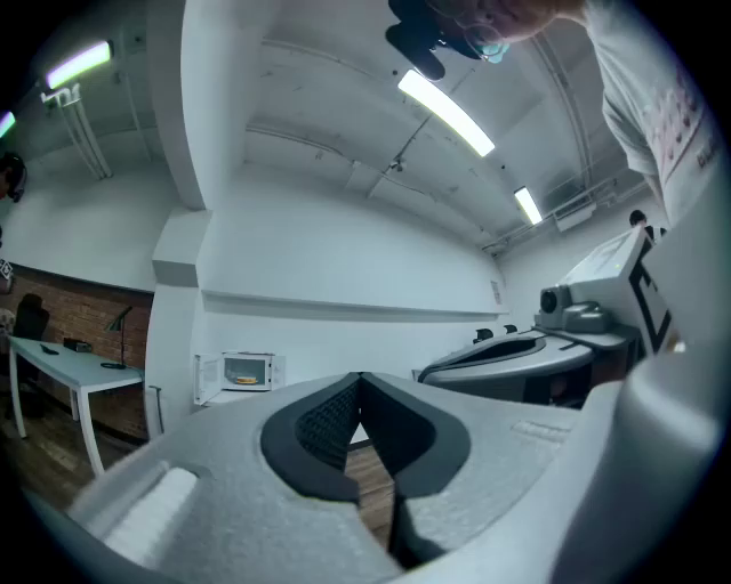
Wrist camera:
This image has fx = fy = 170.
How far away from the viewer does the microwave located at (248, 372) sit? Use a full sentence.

In camera coordinates, the microwave located at (248, 372) has a depth of 3.7 feet.

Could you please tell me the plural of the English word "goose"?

Geese

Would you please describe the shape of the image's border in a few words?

Rounded, with dark corners

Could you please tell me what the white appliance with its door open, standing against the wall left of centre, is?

It is a microwave oven.

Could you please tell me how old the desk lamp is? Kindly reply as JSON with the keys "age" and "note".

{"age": null, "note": "The lamp's age can't be told from the photo."}

